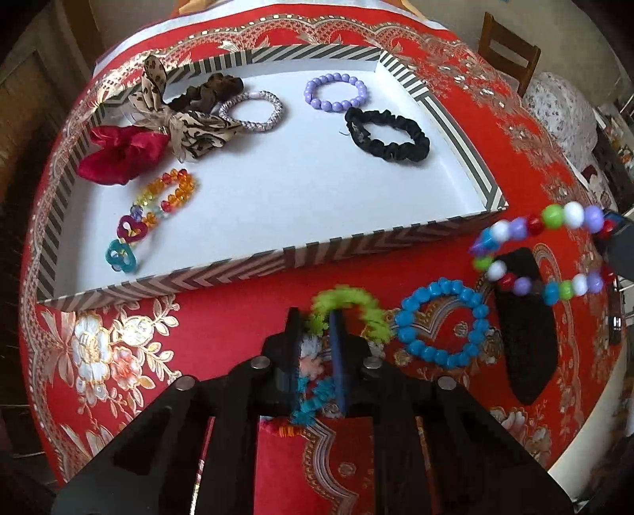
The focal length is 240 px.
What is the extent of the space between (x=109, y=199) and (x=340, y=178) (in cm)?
19.0

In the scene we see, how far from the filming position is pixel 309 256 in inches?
4.66

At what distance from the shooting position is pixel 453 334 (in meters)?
0.132

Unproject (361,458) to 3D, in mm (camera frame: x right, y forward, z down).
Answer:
(28, 105, 115)

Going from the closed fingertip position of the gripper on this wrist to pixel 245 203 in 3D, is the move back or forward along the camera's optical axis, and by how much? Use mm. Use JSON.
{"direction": "forward", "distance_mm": 20}

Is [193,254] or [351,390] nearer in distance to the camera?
[351,390]

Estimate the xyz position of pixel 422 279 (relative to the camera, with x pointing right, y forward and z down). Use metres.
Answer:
(0.068, 0.142, 0.013)

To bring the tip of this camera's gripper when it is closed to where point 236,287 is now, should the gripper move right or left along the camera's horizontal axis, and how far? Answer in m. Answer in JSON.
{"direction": "left", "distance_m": 0.044}

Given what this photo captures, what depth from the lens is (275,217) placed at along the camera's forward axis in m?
0.149

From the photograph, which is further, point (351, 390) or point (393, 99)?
point (393, 99)

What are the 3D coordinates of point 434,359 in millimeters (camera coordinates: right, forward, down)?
(70, 121, 58)

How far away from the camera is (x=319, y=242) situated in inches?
4.04

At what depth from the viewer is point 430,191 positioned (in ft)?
0.538

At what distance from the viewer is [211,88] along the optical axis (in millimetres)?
165

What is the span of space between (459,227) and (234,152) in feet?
0.540

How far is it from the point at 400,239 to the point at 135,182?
0.200 meters

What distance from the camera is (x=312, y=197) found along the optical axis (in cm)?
15.5

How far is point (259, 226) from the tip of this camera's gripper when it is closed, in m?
0.066

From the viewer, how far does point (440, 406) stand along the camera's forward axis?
58 millimetres

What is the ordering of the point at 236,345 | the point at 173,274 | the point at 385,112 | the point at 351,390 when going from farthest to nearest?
the point at 385,112
the point at 236,345
the point at 173,274
the point at 351,390

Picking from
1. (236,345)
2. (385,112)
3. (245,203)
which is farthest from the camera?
(385,112)

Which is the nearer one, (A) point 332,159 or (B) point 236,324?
(B) point 236,324

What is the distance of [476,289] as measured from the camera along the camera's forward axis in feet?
0.465

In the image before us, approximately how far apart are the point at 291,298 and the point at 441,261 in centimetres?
10.0

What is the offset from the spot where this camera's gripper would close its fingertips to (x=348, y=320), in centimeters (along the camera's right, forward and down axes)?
(1.9, 0.1, -0.1)

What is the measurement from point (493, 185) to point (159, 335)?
23.8cm

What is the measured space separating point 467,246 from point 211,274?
0.166m
